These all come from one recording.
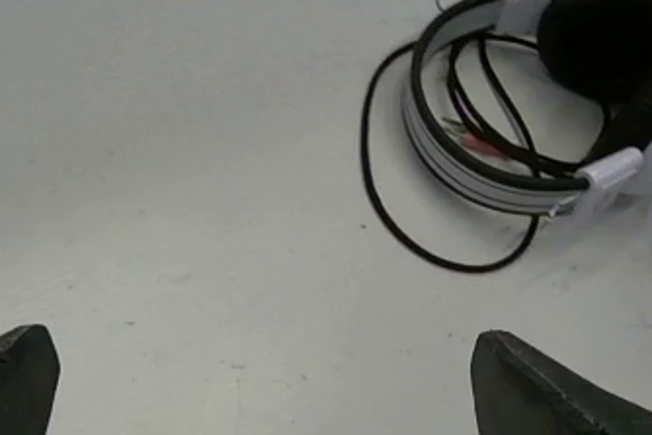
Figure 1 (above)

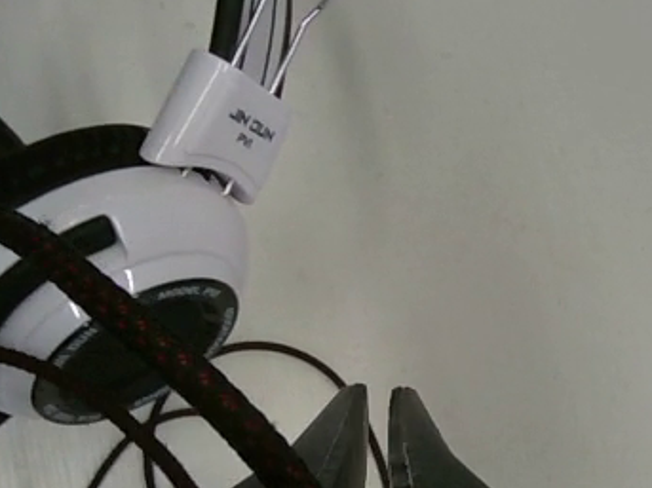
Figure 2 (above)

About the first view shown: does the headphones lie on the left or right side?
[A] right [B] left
A
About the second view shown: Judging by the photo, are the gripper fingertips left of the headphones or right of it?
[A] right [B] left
A
